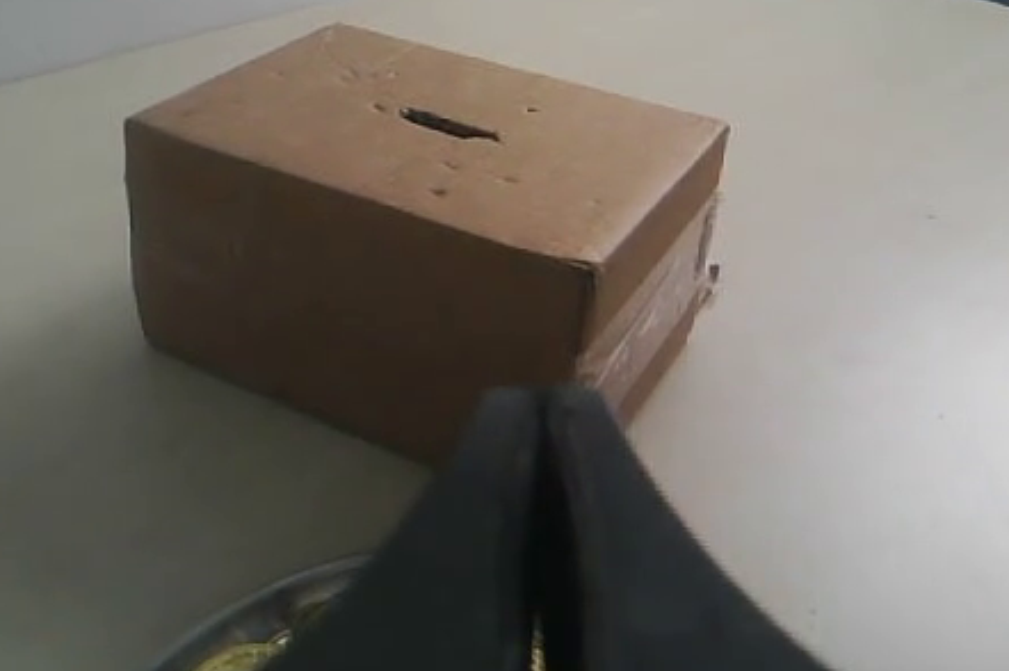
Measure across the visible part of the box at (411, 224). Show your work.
Real size ≈ 16.2 cm
Edges: (358, 434), (455, 56)
Apparent size = √((455 − 358)² + (434 − 56)²) = 390 px
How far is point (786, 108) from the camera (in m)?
0.712
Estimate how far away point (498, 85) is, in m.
0.462
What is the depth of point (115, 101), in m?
0.664
